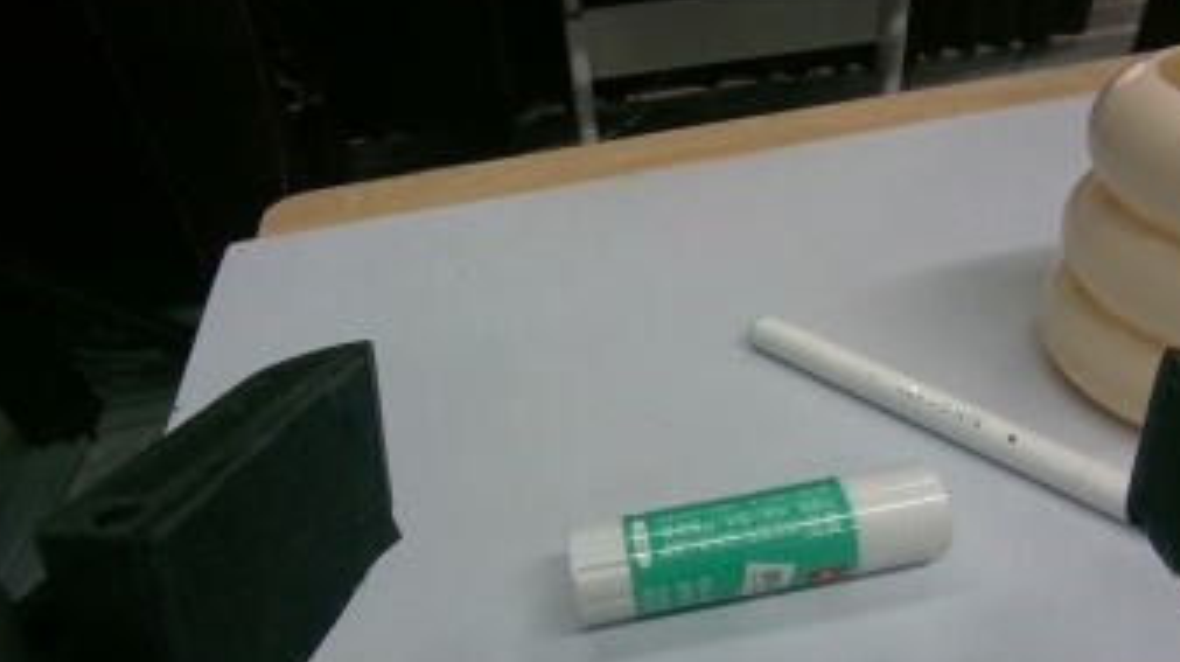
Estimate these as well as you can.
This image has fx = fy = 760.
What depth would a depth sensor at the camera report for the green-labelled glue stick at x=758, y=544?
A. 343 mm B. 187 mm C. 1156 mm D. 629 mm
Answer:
B
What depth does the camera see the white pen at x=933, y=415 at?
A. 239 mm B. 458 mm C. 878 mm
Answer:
A
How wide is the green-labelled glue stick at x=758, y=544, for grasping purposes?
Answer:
25 mm
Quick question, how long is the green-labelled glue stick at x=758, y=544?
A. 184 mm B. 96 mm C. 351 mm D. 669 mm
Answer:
B
